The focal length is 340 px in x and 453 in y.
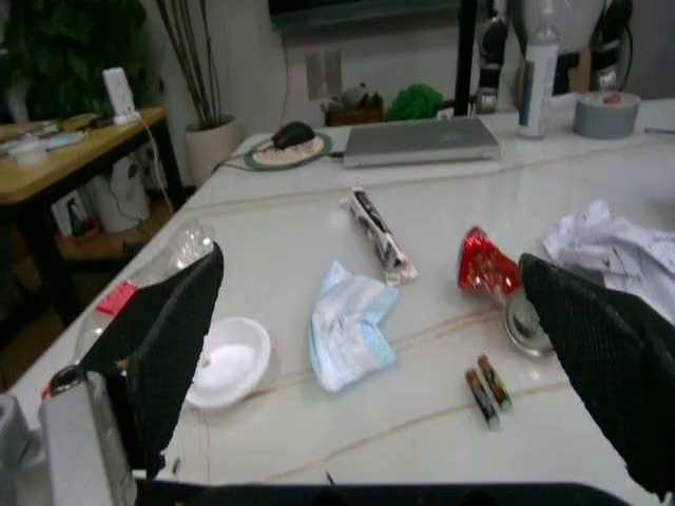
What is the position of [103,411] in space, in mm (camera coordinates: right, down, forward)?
(-46, 24, 66)

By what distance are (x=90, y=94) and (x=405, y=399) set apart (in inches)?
99.55

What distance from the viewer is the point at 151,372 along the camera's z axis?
7.5 centimetres

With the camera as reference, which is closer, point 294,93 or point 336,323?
point 336,323

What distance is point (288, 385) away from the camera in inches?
12.81

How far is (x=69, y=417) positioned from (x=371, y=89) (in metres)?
2.59

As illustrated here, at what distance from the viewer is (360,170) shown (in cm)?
68.7

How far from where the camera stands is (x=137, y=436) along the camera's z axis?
72mm

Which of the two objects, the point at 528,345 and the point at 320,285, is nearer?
the point at 528,345

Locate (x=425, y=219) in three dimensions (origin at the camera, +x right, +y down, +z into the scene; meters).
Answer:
(0.136, -0.033, 0.520)

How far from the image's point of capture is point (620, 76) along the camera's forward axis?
0.95 metres

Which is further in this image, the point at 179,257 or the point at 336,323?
the point at 179,257

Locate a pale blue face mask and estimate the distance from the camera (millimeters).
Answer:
(351,322), 361 millimeters

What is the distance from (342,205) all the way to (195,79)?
2.26 m

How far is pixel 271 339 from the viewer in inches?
14.65

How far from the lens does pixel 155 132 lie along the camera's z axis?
1.56m

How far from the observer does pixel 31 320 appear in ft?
6.07

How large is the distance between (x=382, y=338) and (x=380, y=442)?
86mm
